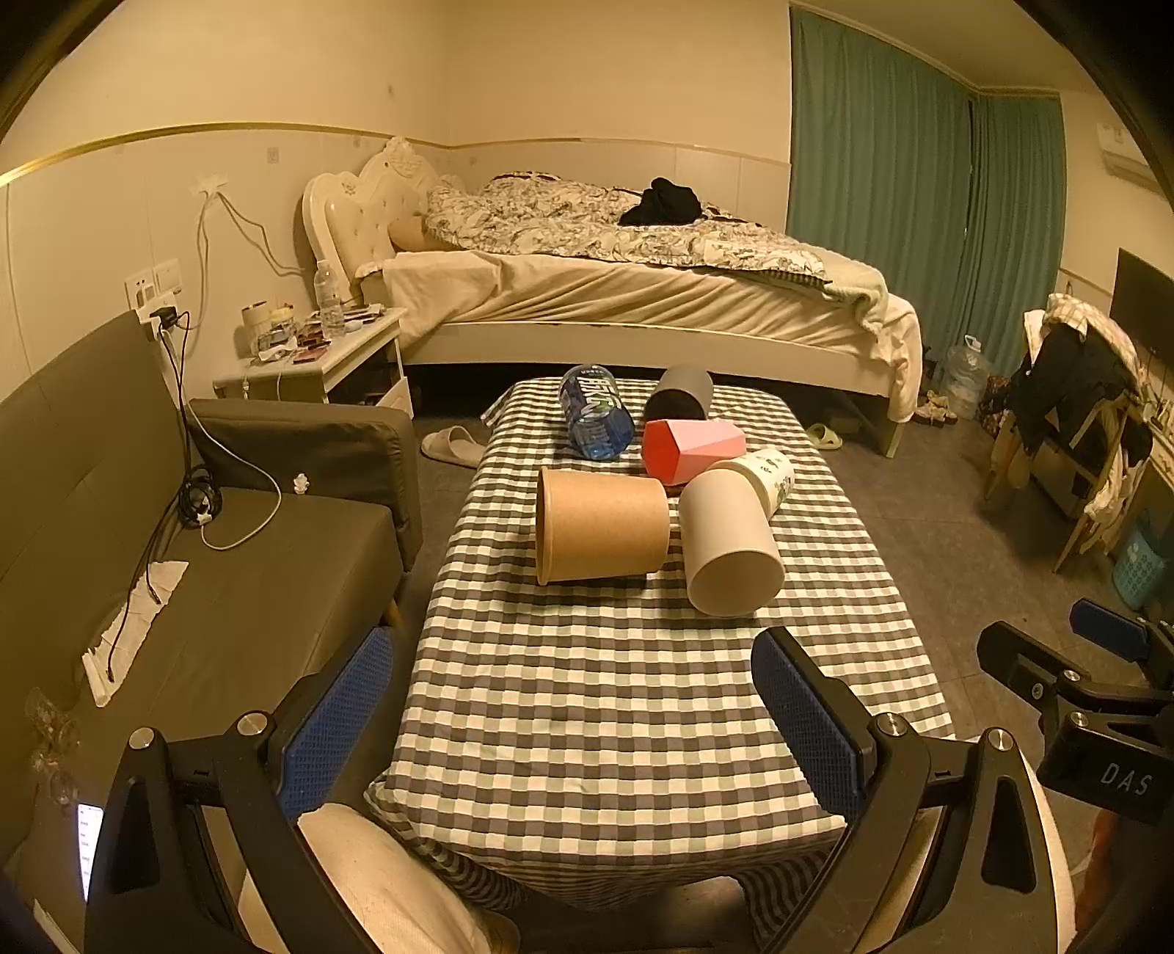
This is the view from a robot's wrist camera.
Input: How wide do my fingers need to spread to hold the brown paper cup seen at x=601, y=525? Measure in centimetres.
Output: Somewhere near 9.1 cm.
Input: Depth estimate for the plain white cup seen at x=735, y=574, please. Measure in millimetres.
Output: About 287 mm.
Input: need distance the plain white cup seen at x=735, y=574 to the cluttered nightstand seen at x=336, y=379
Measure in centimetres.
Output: About 99.0 cm apart.
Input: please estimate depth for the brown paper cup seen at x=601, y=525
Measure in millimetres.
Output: Around 295 mm.
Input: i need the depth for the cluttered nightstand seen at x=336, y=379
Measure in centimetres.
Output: I'd say 93.8 cm.
